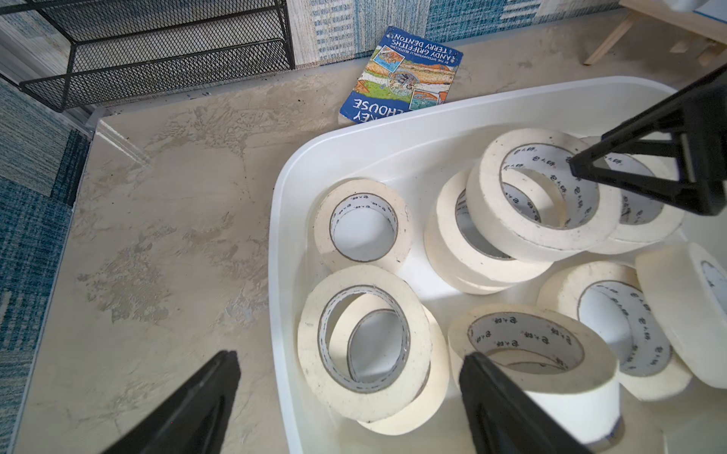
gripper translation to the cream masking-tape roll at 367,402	0.9 cm to the right, 12.0 cm down and 5.5 cm forward
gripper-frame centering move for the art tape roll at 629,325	29.1 cm to the right and 12.6 cm down
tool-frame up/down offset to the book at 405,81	9.2 cm up
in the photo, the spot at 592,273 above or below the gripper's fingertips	above
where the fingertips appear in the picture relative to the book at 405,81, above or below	below
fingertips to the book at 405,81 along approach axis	36.7 cm
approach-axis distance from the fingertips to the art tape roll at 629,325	13.1 cm
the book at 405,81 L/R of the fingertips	right
